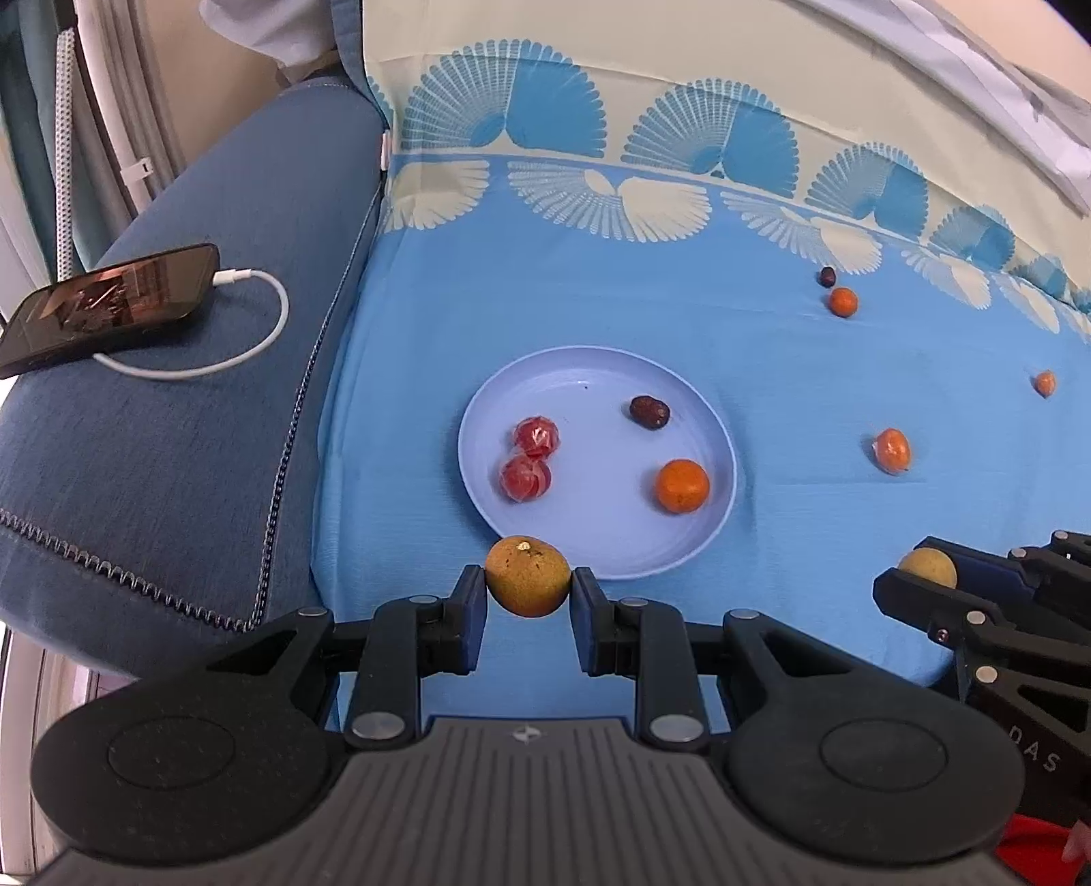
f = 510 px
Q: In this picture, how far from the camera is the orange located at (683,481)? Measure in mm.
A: That's 328 millimeters.
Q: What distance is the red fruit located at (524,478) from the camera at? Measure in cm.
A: 32.8 centimeters, roughly.
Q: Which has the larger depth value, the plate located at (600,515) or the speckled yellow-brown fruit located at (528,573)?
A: The plate is the farther one.
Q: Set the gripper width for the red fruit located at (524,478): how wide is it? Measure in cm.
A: About 3.1 centimeters, judging by the image.
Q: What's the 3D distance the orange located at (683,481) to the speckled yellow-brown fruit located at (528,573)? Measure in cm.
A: ~21.4 centimeters
